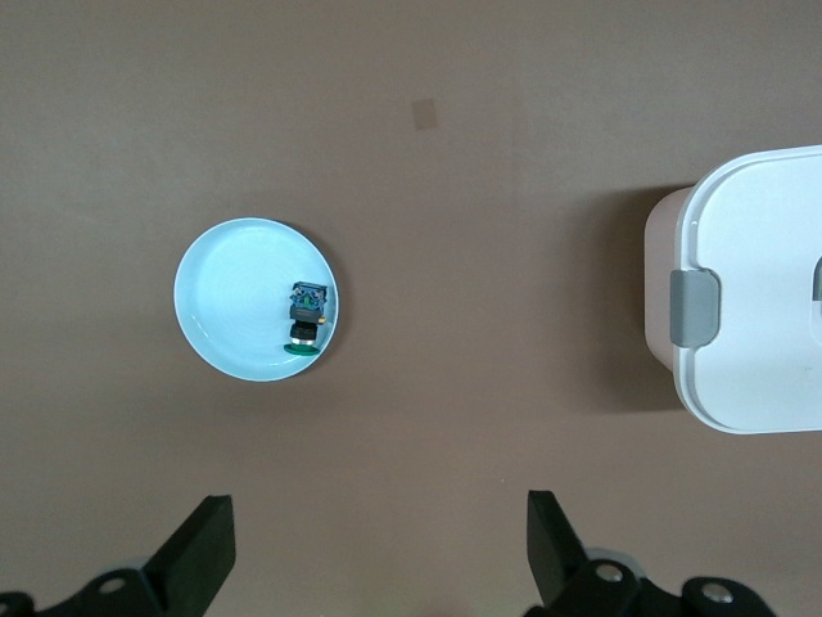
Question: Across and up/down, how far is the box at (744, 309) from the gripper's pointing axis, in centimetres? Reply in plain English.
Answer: Move 27.8 cm to the right and 4.5 cm up.

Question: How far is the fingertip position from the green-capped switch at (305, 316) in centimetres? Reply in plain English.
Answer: approx 39.6 cm

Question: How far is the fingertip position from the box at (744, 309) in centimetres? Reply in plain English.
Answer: approx 37.2 cm

